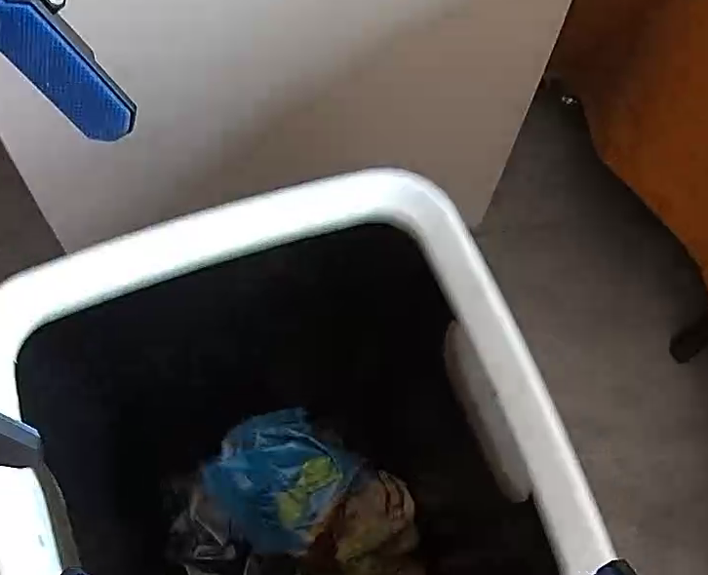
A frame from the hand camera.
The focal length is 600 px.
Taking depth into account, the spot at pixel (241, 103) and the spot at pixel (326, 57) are 0.05 metres apart.
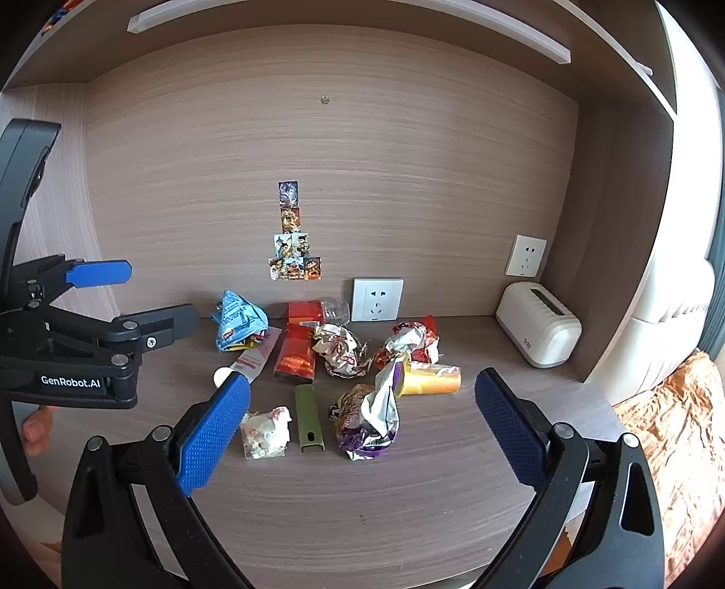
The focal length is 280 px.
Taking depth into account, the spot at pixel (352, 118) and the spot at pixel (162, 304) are 0.47 metres apart.
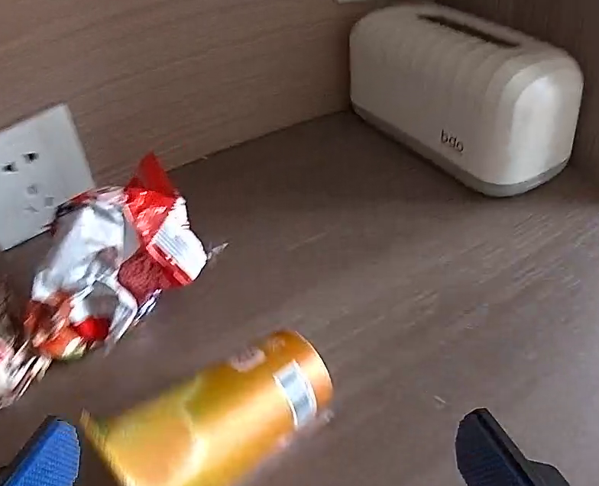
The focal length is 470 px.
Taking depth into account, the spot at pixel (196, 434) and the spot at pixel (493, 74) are 0.25 metres apart.
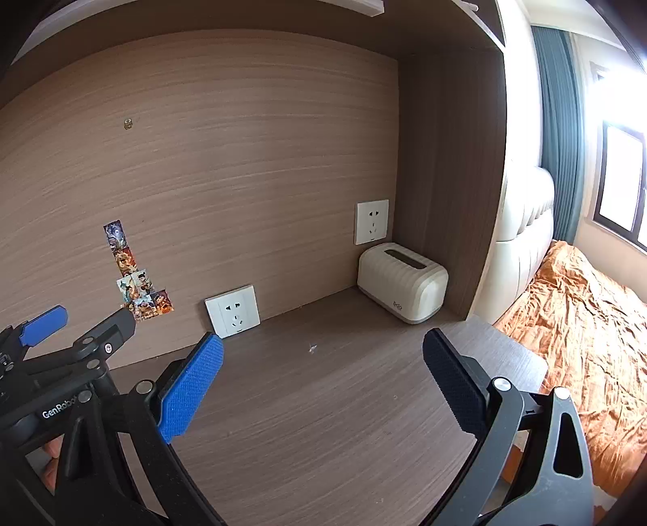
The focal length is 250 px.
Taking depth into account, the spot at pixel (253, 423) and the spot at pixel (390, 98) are 0.58 metres apart.
